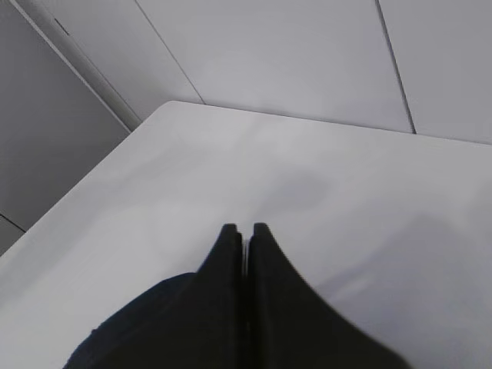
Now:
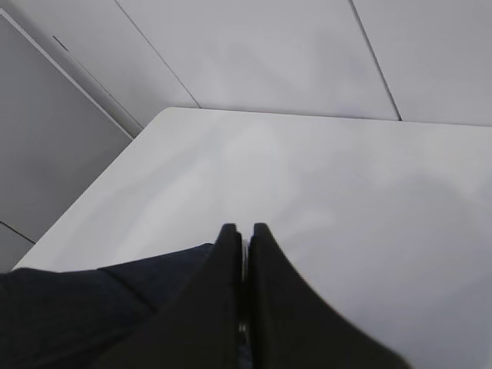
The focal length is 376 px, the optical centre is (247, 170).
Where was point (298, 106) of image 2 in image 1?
[308, 110]
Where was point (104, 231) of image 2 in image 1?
[100, 225]
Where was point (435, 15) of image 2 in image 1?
[465, 31]
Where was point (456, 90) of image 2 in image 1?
[476, 107]
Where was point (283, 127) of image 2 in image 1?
[290, 130]
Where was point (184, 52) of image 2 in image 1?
[193, 47]
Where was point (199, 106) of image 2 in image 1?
[203, 102]
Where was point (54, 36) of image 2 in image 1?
[56, 21]
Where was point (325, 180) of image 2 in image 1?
[334, 188]
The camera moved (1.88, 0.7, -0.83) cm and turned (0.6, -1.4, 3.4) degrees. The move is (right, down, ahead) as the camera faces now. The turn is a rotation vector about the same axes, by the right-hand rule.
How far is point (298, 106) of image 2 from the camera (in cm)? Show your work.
In image 1: (308, 110)
Lens distortion: small
With the camera's turn undone = (308, 110) rotated by (-0.6, 1.4, -3.4) degrees = (314, 110)
Shift in x = 314 - 298 = 16 px
Pixels from centre = 314 - 247 = 67 px
Depth = (focal length · move right - pixels from centre · move ahead) / shift = (376 · 1.88 - 67 · (-0.83)) / 16 = (706.88 - (-55.61)) / 16 = 762.49 / 16 = 47.7 cm
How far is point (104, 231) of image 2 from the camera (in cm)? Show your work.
In image 1: (100, 225)
Lens distortion: small
With the camera's turn undone = (100, 225) rotated by (-0.6, 1.4, -3.4) degrees = (114, 237)
Shift in x = 114 - 104 = 10 px
Pixels from centre = 114 - 247 = -133 px
Depth = (focal length · move right - pixels from centre · move ahead) / shift = (376 · 1.88 - (-133) · (-0.83)) / 10 = (706.88 - 110.39) / 10 = 596.49 / 10 = 59.6 cm
